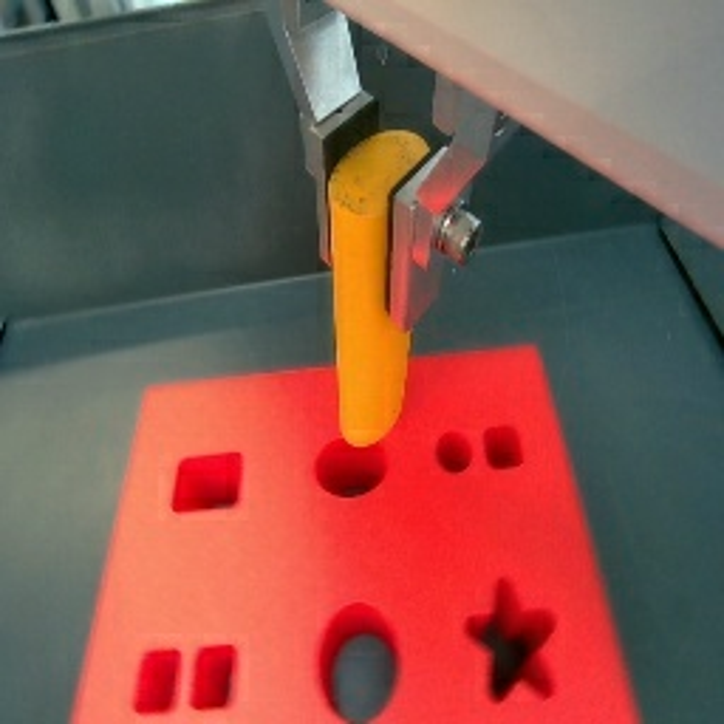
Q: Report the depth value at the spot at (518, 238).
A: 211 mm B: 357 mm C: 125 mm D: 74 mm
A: B
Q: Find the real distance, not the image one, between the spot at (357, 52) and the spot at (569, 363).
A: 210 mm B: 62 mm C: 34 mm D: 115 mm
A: A
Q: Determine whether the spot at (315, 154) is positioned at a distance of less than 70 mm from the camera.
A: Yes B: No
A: B
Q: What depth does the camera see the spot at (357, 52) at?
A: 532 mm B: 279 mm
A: B
